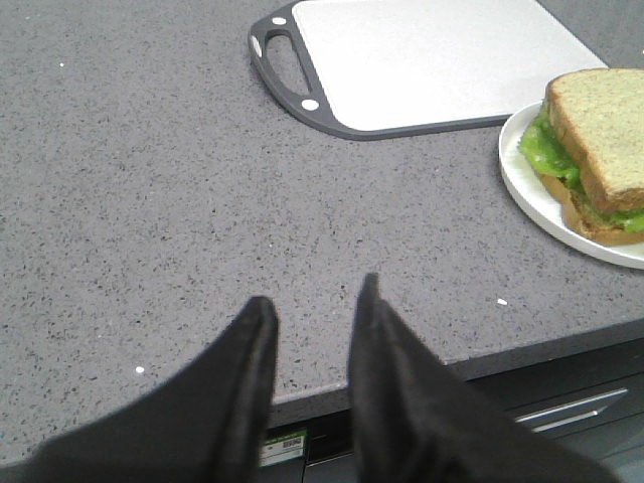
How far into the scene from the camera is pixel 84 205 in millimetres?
358

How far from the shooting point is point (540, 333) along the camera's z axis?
311 millimetres

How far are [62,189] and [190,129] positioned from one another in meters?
0.110

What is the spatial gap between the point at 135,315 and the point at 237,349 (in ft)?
0.778

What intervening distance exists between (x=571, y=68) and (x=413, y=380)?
20.27 inches

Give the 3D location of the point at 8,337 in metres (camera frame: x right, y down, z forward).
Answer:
(-0.183, 0.069, 0.289)

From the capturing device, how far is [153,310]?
12.05 inches

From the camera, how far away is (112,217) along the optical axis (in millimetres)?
352

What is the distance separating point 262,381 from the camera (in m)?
0.094

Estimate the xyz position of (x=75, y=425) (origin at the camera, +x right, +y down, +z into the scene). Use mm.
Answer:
(-129, 107, 259)

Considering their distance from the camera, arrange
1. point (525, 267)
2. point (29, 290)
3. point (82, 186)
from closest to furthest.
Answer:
point (29, 290) → point (525, 267) → point (82, 186)

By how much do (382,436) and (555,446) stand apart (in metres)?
0.031

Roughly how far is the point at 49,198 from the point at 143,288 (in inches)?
4.38

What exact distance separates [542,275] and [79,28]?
1.629ft

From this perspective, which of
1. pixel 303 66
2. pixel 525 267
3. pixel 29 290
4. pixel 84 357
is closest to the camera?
pixel 84 357

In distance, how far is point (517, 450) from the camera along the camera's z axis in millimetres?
64

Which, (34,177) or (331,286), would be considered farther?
(34,177)

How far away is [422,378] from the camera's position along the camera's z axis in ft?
0.272

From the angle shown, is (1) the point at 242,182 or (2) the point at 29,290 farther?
(1) the point at 242,182

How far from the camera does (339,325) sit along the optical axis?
0.306 m

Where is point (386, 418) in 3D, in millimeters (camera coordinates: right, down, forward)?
(11, 35, 87)

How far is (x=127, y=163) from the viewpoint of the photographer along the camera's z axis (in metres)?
0.389
